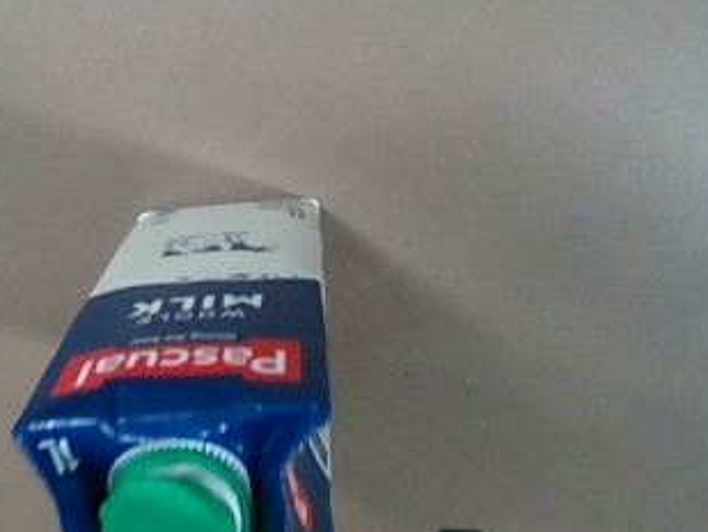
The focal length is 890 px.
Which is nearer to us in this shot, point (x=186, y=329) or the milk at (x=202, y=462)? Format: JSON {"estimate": "milk at (x=202, y=462)"}
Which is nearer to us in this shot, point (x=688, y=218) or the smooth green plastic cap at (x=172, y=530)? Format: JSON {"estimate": "smooth green plastic cap at (x=172, y=530)"}
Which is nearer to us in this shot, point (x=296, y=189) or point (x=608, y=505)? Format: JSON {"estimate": "point (x=296, y=189)"}
